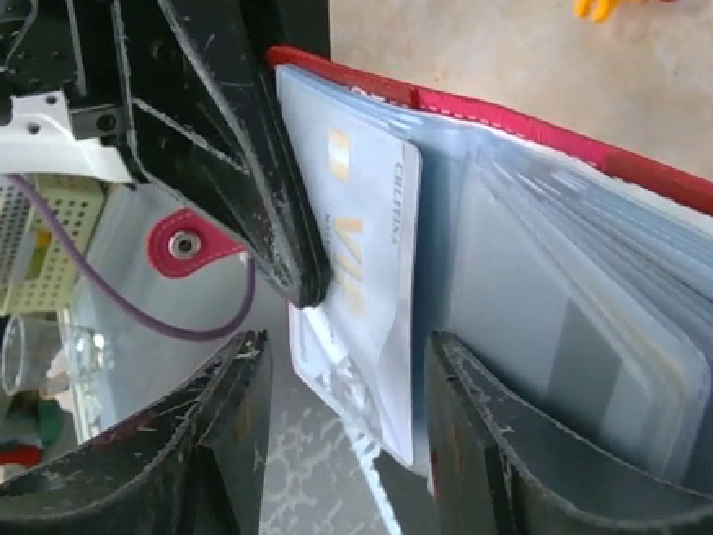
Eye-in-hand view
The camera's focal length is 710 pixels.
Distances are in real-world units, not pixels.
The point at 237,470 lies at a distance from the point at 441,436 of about 3 centimeters.
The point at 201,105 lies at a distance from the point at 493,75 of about 24 centimeters.
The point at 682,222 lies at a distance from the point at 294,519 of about 44 centimeters.
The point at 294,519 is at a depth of 50 centimeters.
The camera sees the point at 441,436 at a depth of 12 centimeters.
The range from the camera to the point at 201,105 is 19 centimeters.
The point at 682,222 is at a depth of 10 centimeters.
